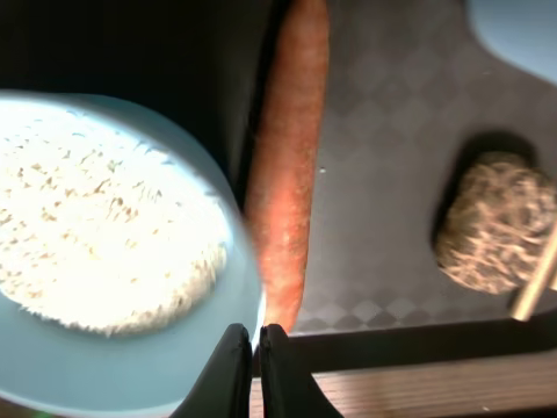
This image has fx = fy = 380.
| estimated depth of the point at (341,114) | 140mm. |
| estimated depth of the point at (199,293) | 149mm. |
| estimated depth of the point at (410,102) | 140mm. |
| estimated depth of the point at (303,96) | 120mm. |
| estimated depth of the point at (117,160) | 127mm. |
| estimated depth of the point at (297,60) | 117mm. |
